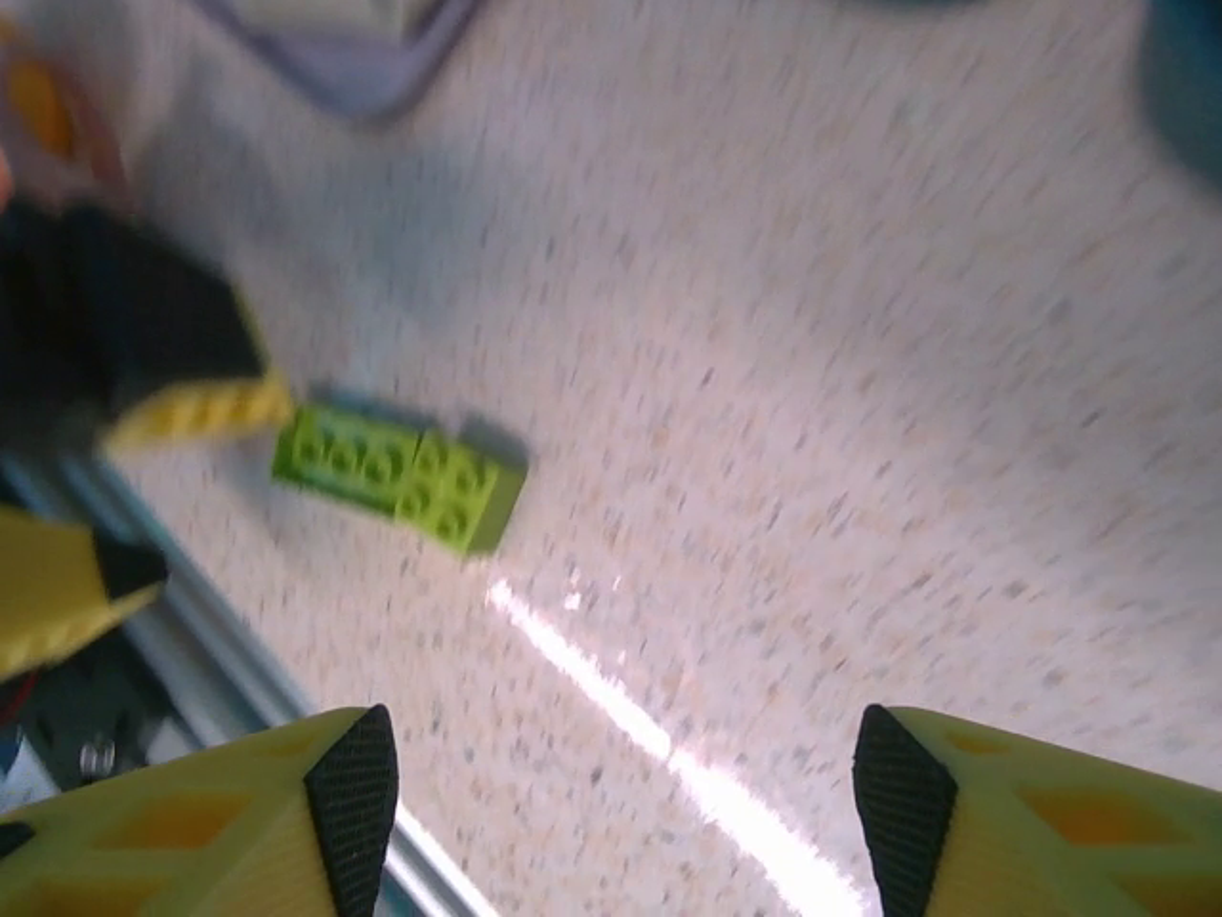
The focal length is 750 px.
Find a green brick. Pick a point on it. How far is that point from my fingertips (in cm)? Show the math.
Where the fingertips would meet: pixel (624, 743), depth ≈ 9.3 cm
Green brick: pixel (461, 497), depth ≈ 24.2 cm
Forward = object depth - fingertip depth = 24.2 - 9.3 = 14.9 cm
Right of the fingertips ≈ -5.1 cm
Down from the fingertips ≈ -2.4 cm
Total distance = sqrt(forward^2 + right^2 + down^2) = sqrt(14.9^2 + (-5.1)^2 + (-2.4)^2) = 15.9 cm
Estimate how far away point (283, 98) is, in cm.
30.8
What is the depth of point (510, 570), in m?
0.256
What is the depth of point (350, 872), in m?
0.080
